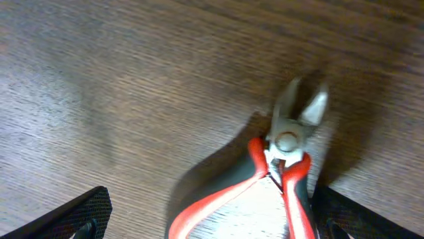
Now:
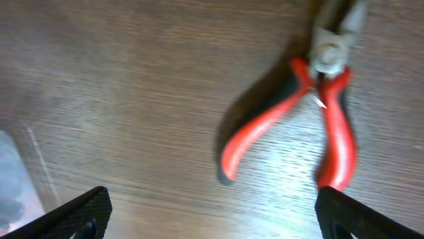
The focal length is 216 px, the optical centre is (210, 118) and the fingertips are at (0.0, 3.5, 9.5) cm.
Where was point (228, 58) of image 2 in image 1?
[181, 119]
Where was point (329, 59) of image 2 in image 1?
[288, 147]
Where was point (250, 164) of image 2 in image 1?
[195, 232]
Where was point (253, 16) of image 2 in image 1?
[212, 83]
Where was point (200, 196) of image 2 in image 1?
out of view
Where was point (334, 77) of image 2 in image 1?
[292, 164]
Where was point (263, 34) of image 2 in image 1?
[222, 103]
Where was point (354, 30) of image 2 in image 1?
[314, 122]
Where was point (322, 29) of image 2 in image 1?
[282, 117]
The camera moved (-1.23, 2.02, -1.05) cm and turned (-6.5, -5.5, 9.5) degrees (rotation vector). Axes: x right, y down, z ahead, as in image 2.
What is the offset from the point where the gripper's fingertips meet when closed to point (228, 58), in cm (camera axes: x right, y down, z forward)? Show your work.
Match in image 1: (181, 119)
Lens distortion: small
With the camera's turn undone = (181, 119) rotated by (6.5, 5.5, -9.5) degrees = (200, 98)
Parallax in y = 98 - 58 = 40 px
Pixels from centre = 98 - 118 = -20 px
Depth = (focal length · move down - pixels from centre · move ahead) / parallax = (216 · 2.02 - (-20) · (-1.05)) / 40 = (436.32 - 21) / 40 = 415.32 / 40 = 10.4 cm
Right of the camera = (x - centre x) · depth / focal length = (228 - 210) · 10.4 / 216 = 0.9 cm
Down from the camera = (y - centre y) · depth / focal length = (58 - 118) · 10.4 / 216 = -2.9 cm
From the fingertips = (right, down, depth) - fingertips = (0.9, -2.9, 10.4) - (0.0, 3.5, 9.5) = (0.9, -6.4, 0.9) cm
Between the fingers? no
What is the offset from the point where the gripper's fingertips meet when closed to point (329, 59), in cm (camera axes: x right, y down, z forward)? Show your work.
Match in image 1: (288, 147)
Lens distortion: small
With the camera's turn undone = (288, 147) rotated by (6.5, 5.5, -9.5) degrees = (314, 108)
Parallax in y = 108 - 59 = 49 px
Pixels from centre = 108 - 118 = -10 px
Depth = (focal length · move down - pixels from centre · move ahead) / parallax = (216 · 2.02 - (-10) · (-1.05)) / 49 = (436.32 - 10.5) / 49 = 425.82 / 49 = 8.7 cm
Right of the camera = (x - centre x) · depth / focal length = (329 - 210) · 8.7 / 216 = 4.8 cm
Down from the camera = (y - centre y) · depth / focal length = (59 - 118) · 8.7 / 216 = -2.4 cm
From the fingertips = (right, down, depth) - fingertips = (4.8, -2.4, 8.7) - (0.0, 3.5, 9.5) = (4.8, -5.9, -0.8) cm
Between the fingers? no
